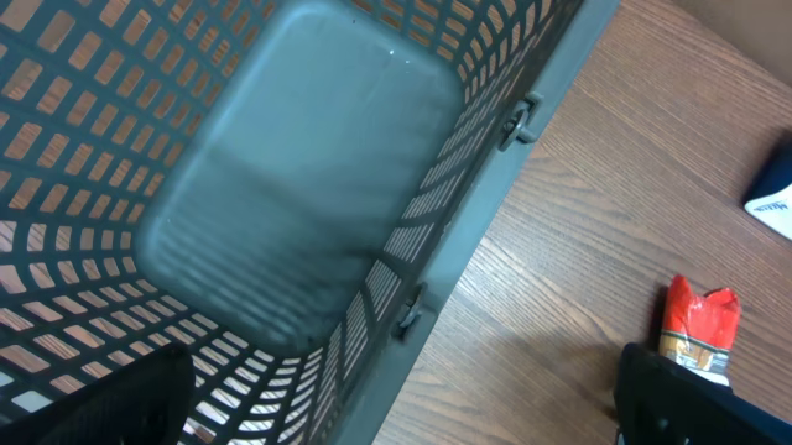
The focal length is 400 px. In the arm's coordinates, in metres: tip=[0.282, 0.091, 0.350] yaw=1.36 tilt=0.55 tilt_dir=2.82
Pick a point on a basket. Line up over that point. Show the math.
Basket: at (265, 148)
Spot straight below the gripper: (380, 305)
Offset right in the picture ≈ -0.123 m
Offset up in the picture ≈ 0.143 m
Picture right, in the arm's axes = (cos(yaw), sin(yaw)) = (cos(1.36), sin(1.36)) = (0.209, 0.978)
Picture up, in the arm's axes = (-sin(yaw), cos(yaw)) = (-0.978, 0.209)
Move = offset right * picture right + offset up * picture up = -0.123 * (0.209, 0.978) + 0.143 * (-0.978, 0.209) = (-0.166, -0.090) m
Goal = tip + move = (0.282, 0.091) + (-0.166, -0.090) = (0.116, 0.001) m
Length of the move = sqrt((-0.166)^2 + (-0.090)^2) = 0.189 m
Lined up to begin with (within 0.02 m)? 0.189 >= 0.02, so no
